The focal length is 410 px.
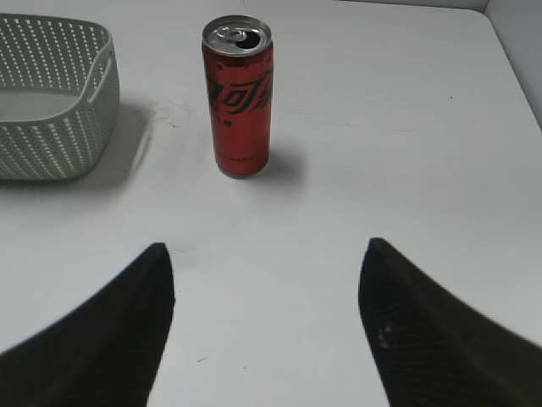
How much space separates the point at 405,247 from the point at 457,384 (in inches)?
12.07

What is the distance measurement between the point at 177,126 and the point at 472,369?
416mm

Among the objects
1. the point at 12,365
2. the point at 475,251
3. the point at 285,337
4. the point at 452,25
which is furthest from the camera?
the point at 452,25

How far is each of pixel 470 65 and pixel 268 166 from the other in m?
0.314

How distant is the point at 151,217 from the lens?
372 millimetres

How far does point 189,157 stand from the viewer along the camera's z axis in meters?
0.420

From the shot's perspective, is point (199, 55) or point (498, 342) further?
point (199, 55)

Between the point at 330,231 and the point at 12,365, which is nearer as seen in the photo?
the point at 12,365

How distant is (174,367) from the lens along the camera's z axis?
11.56 inches

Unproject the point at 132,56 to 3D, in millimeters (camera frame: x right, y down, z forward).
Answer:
(-175, -165, 523)

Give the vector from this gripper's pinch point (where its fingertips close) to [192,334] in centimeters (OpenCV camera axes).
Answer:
(-5.8, 8.3, 18.8)

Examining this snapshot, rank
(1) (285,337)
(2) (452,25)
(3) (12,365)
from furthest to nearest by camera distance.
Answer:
(2) (452,25) > (1) (285,337) > (3) (12,365)

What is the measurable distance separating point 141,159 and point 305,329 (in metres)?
0.229

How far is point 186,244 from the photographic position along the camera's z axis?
0.356 m

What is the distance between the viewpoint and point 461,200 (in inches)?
15.63

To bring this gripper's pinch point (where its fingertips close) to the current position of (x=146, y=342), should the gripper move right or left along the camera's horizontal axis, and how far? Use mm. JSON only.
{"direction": "left", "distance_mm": 28}

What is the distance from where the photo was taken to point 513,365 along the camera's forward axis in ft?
0.210

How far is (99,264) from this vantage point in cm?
34.2

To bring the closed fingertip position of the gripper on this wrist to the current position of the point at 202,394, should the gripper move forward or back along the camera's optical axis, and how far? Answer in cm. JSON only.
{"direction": "forward", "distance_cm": 16.2}

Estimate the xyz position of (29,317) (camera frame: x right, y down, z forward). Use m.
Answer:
(-0.182, 0.096, 0.313)

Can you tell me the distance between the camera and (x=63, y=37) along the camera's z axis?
0.416 meters

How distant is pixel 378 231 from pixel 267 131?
0.135 metres

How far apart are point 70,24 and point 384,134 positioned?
33.4cm

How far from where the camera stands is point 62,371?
0.062 m

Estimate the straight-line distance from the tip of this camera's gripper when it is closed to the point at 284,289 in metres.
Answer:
0.220

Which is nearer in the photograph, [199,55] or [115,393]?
[115,393]

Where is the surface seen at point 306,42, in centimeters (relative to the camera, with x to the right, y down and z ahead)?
(4.5, -19.4, 55.6)
